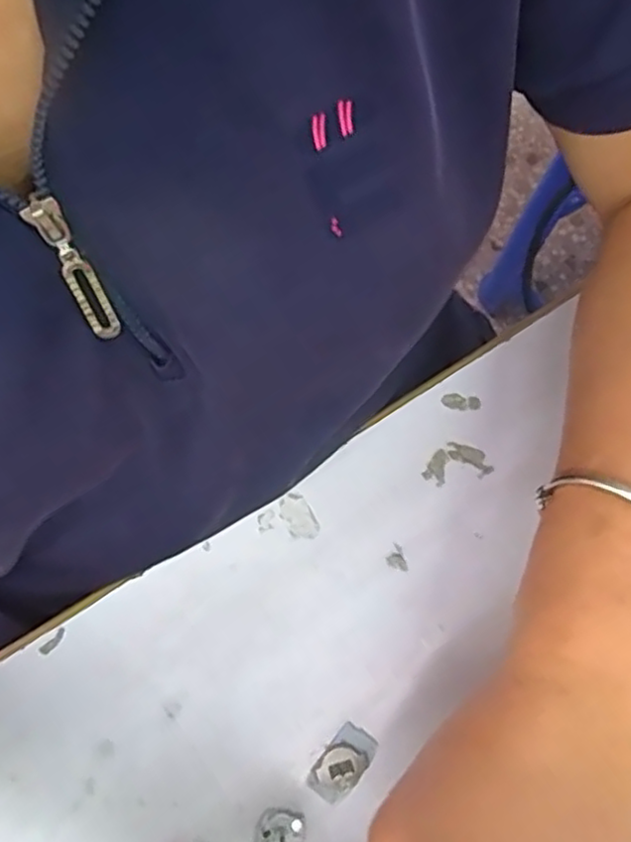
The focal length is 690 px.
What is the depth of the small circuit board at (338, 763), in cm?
28.6
